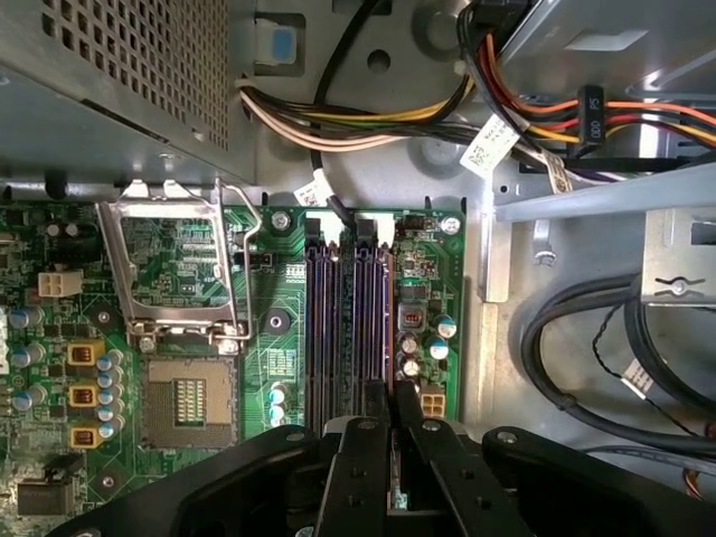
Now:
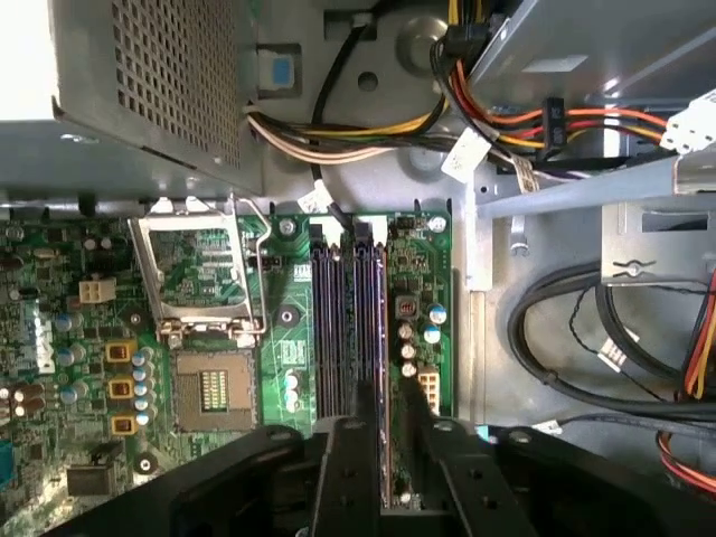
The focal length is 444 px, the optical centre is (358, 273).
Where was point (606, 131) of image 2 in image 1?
[647, 128]
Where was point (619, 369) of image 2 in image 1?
[644, 396]
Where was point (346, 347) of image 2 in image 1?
[341, 359]
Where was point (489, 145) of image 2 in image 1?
[517, 137]
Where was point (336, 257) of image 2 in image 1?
[334, 258]
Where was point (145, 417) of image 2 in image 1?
[110, 429]
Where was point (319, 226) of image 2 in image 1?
[317, 221]
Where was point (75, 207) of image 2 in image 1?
[41, 187]
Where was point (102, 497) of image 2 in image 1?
[57, 517]
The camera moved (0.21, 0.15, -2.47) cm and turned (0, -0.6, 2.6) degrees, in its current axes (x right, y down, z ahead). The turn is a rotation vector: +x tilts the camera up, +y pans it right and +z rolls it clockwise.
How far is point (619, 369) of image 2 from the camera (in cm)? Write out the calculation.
In image 1: (644, 396)
Lens distortion: small
With the camera's turn undone = (644, 396) rotated by (0, 0.6, -2.6) degrees = (656, 384)
Parallax in x = 656 - 619 = 37 px
Pixels from centre = 656 - 358 = 298 px
Depth = (focal length * move right - pixels from centre * move ahead) / parallax = (444 * 0.21 - 298 * (-2.47)) / 37 = (93.24 - (-736.06)) / 37 = 829.3 / 37 = 22.4 cm
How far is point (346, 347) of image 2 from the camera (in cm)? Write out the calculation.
In image 1: (341, 359)
Lens distortion: small
With the camera's turn undone = (341, 359) rotated by (0, 0.6, -2.6) degrees = (350, 360)
Parallax in y = 360 - 347 = 13 px
Pixels from centre = 360 - 273 = 87 px
Depth = (focal length * move down - pixels from centre * move ahead) / parallax = (444 * 0.15 - 87 * (-2.47)) / 13 = (66.6 - (-214.89)) / 13 = 281.49 / 13 = 21.7 cm
